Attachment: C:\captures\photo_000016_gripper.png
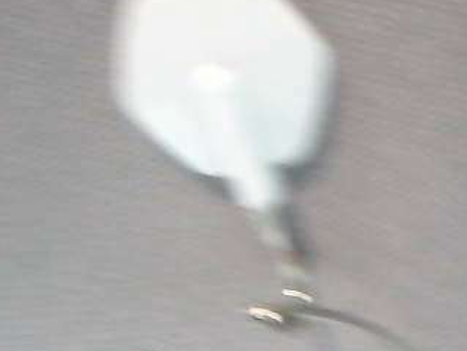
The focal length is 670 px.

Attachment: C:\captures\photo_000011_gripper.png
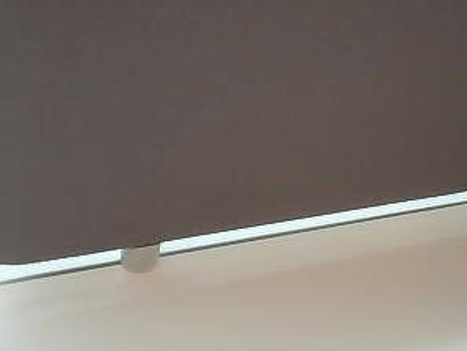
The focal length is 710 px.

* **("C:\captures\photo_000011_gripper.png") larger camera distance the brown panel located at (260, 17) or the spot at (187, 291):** The spot at (187, 291).
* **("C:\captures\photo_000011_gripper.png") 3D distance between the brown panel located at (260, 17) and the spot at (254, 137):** 7.5cm.
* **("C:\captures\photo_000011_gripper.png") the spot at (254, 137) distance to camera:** 40.8cm.
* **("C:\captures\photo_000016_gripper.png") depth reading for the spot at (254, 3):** 9.9cm.
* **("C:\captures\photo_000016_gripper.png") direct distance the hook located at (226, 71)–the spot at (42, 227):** 4.4cm.
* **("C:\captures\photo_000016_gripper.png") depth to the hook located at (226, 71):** 10.2cm.
